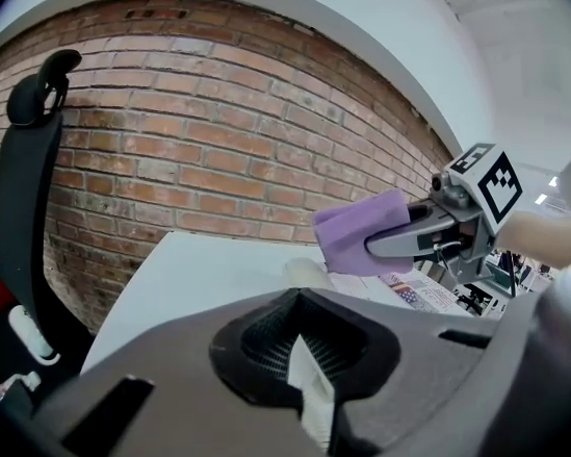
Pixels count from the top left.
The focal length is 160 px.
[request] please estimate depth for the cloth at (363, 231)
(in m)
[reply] ~0.173 m
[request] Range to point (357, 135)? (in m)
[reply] ~0.458 m
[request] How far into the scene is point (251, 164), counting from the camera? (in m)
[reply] ~0.401 m
